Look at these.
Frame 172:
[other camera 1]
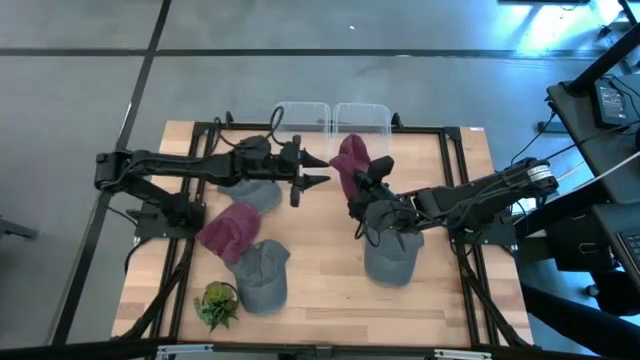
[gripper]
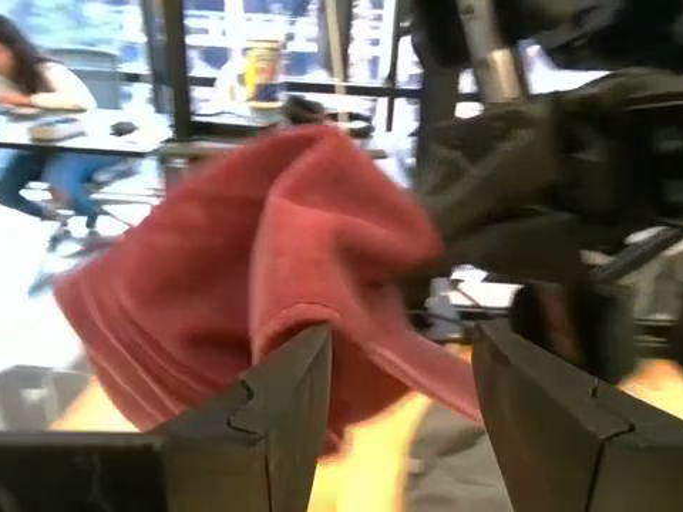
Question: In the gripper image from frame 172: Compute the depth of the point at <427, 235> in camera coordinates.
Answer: 159 mm

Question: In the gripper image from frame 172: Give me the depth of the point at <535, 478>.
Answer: 74 mm

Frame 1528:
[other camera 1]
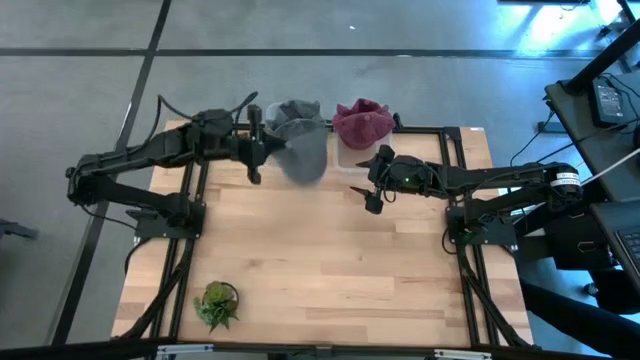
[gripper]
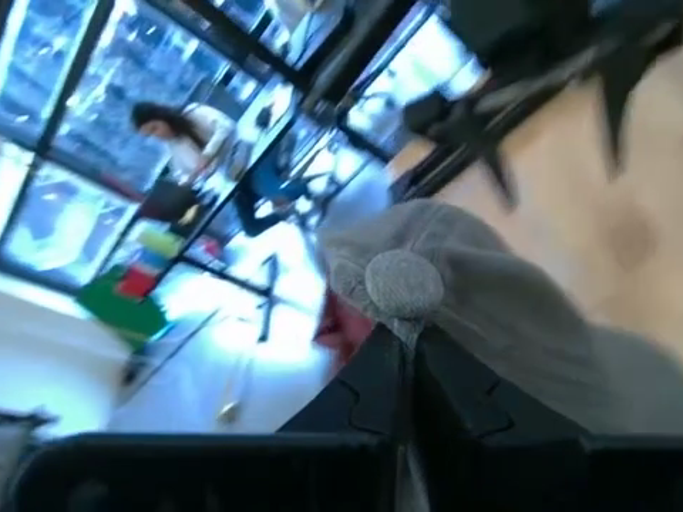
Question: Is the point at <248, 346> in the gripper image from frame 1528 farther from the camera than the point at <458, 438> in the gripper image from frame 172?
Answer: Yes

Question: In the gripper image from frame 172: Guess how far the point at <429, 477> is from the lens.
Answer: 372 mm

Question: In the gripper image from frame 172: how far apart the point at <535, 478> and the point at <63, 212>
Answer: 2891 mm

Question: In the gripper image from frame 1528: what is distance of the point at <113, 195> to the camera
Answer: 3755 mm

